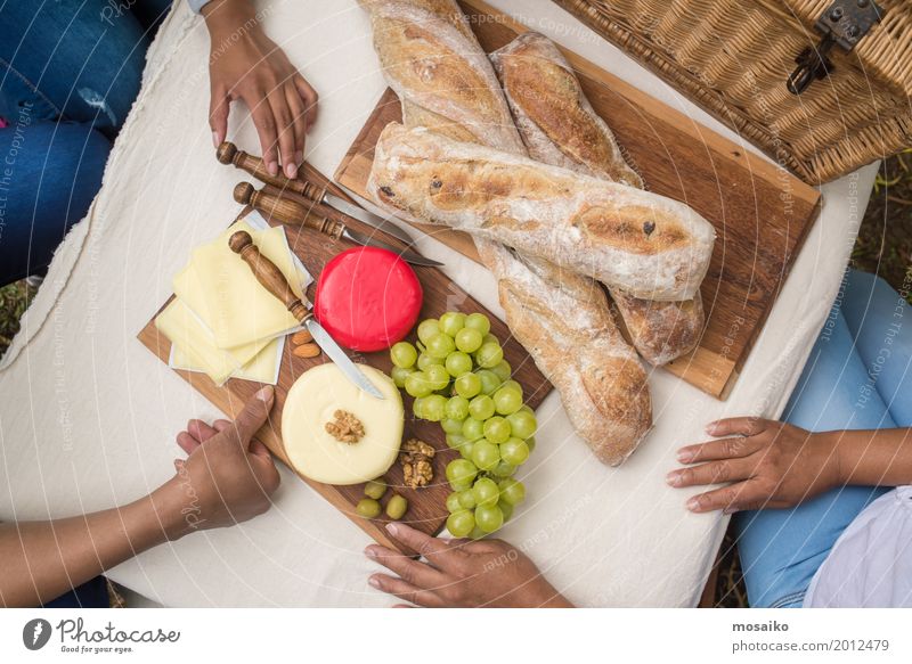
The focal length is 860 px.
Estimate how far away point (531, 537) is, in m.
0.898
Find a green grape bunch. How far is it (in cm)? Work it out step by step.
Pixel: (470, 416)
Opposite edges: (442, 316), (499, 527)
Apparent size = √((499 - 442)² + (527 - 316)²) = 219 px
Actual size ≈ 21.8 cm
Depth = focal length · actual size / apparent size = 860 · 21.8 / 219 = 85.6 cm
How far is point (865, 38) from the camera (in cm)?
71.6
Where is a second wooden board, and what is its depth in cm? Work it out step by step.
Pixel: (415, 427)
Opposite edges: (169, 301), (535, 407)
Apparent size = √((535 - 169)² + (407 - 301)²) = 381 px
Actual size ≈ 40.2 cm
Depth = focal length · actual size / apparent size = 860 · 40.2 / 381 = 90.7 cm
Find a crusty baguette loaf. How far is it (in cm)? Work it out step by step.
Pixel: (545, 212)
Opposite edges: (374, 157), (706, 263)
Apparent size = √((706 - 374)² + (263 - 157)²) = 349 px
Actual size ≈ 32.8 cm
Depth = focal length · actual size / apparent size = 860 · 32.8 / 349 = 80.8 cm
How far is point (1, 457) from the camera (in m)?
0.913
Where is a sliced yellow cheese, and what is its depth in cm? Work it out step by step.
Pixel: (237, 288)
Opposite edges: (227, 230), (247, 343)
Apparent size = √((247 - 227)² + (343 - 230)²) = 115 px
Actual size ≈ 11.9 cm
Depth = focal length · actual size / apparent size = 860 · 11.9 / 115 = 89.0 cm
